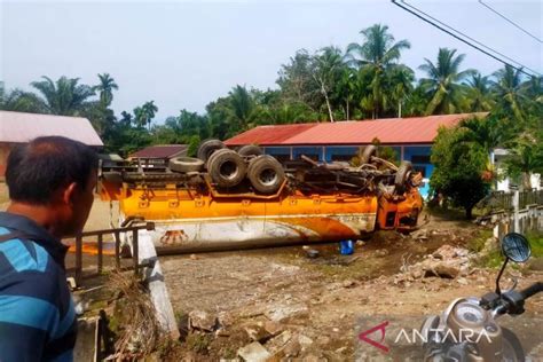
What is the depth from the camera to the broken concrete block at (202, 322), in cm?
543.0
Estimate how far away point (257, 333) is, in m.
5.08
